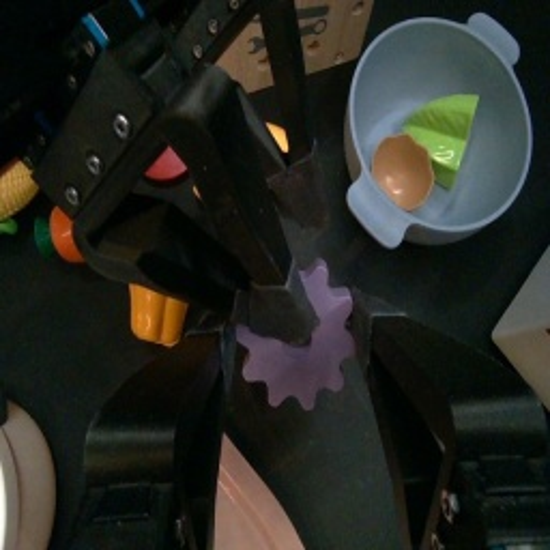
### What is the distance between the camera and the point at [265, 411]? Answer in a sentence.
In camera coordinates, the point at [265, 411] has a depth of 23.2 cm.

